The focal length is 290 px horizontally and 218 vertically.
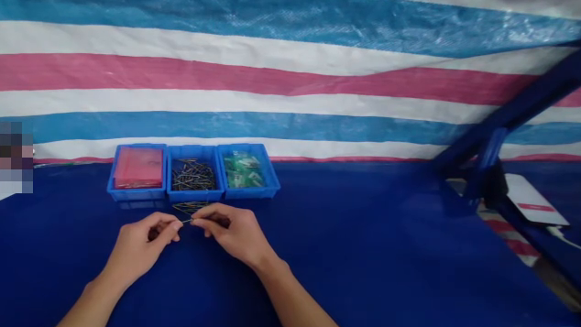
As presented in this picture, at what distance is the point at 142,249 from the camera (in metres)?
0.353

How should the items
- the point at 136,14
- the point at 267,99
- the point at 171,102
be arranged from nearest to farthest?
the point at 136,14 → the point at 171,102 → the point at 267,99

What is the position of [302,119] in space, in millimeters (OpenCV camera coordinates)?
(19, -113, 580)

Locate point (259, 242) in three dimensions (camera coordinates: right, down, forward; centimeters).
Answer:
(-4.5, 14.6, 41.0)

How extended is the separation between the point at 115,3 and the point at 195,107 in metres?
0.236

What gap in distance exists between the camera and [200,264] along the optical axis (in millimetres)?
406

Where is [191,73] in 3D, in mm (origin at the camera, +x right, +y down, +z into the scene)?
(-157, -193, 432)

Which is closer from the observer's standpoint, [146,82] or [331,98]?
[146,82]

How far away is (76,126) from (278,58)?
37.8 cm

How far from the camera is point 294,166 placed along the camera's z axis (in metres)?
0.658

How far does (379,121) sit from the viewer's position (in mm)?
625

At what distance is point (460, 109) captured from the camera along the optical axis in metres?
0.618

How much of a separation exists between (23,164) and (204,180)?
1.064ft

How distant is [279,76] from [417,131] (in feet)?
1.106

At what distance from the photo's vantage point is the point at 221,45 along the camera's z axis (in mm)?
393

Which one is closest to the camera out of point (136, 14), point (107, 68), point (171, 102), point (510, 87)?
point (136, 14)

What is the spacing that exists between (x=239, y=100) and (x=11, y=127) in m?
0.399

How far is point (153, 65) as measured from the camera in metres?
0.404

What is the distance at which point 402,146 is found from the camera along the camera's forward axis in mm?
697

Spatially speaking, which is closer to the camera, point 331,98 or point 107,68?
point 107,68

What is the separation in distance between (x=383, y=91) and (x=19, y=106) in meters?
0.623

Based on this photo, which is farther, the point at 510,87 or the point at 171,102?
the point at 510,87

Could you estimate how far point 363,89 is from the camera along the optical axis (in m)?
0.550
